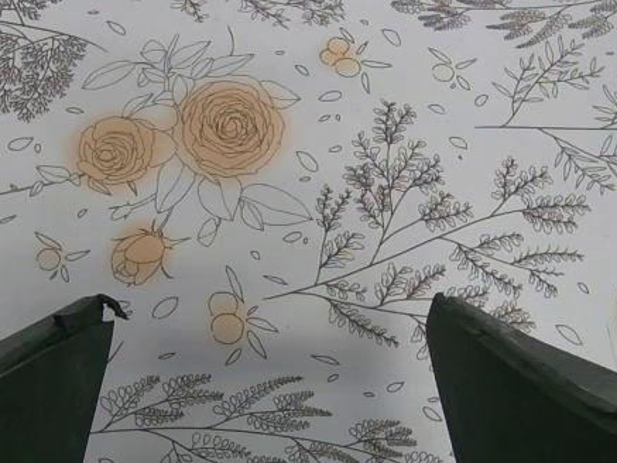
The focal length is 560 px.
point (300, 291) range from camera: 7.2 inches.
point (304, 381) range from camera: 6.9 inches.
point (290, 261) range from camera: 7.3 inches.
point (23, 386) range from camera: 3.9 inches.
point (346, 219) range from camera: 7.6 inches.
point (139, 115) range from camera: 7.7 inches.
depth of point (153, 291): 7.0 inches.
